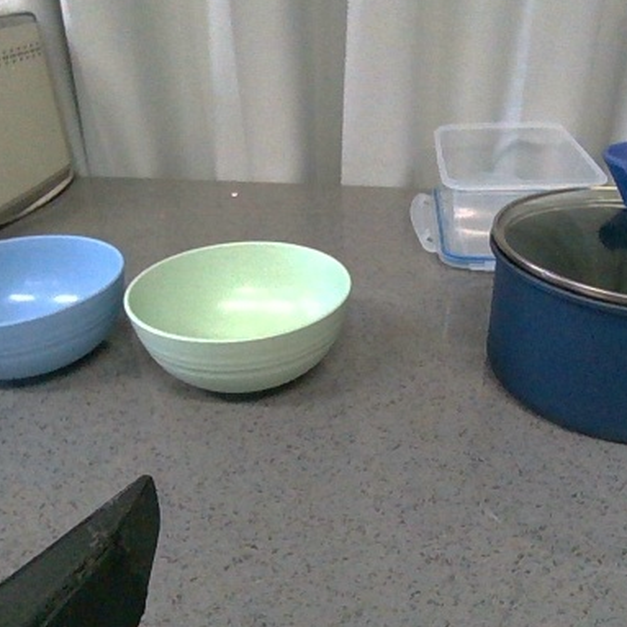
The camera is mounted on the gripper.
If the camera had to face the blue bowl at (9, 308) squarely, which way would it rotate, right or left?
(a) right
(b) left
b
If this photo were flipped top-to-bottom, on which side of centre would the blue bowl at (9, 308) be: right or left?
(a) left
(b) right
a
